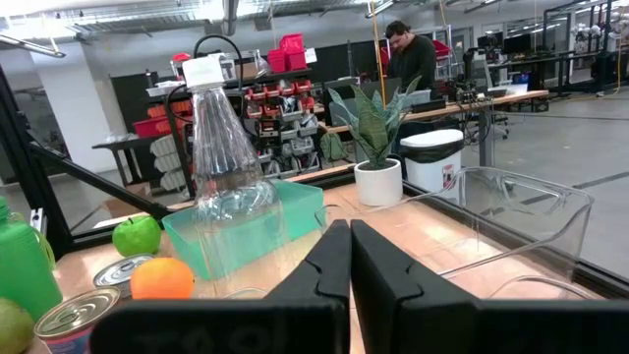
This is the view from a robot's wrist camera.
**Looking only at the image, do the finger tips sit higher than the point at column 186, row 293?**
Yes.

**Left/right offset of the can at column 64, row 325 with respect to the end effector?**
Left 297 mm.

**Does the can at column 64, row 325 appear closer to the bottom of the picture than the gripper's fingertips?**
Yes.

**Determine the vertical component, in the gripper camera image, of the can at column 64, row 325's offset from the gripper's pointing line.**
Down 227 mm.

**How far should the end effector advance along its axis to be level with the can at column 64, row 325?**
Approx. 181 mm.

